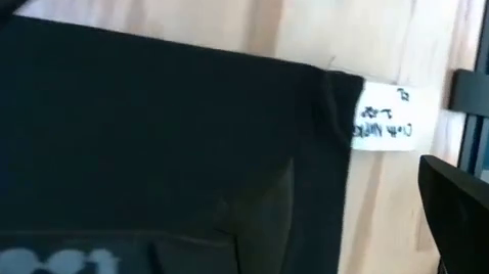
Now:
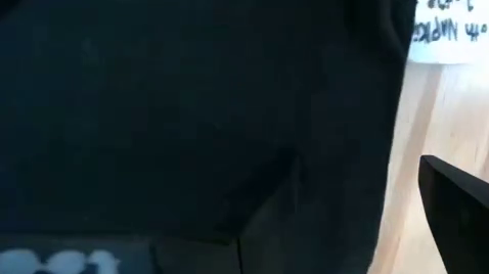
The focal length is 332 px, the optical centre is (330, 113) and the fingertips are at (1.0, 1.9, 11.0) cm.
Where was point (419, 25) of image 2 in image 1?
[356, 126]
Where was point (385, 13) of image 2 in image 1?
[334, 121]
